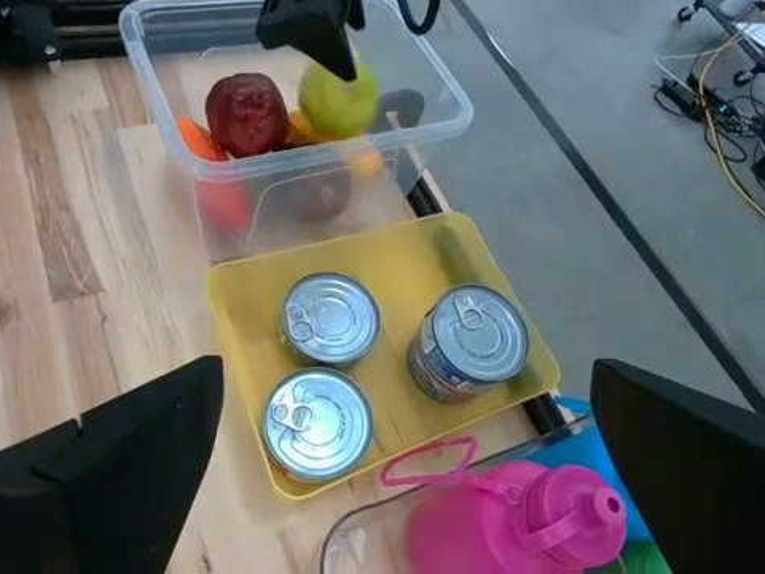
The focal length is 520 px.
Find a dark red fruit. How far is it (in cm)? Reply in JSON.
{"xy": [246, 112], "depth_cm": 45.1}
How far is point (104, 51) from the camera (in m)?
0.575
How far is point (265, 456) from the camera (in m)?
0.394
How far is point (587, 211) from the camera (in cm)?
196.7
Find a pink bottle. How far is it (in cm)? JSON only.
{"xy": [520, 509], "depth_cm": 28.0}
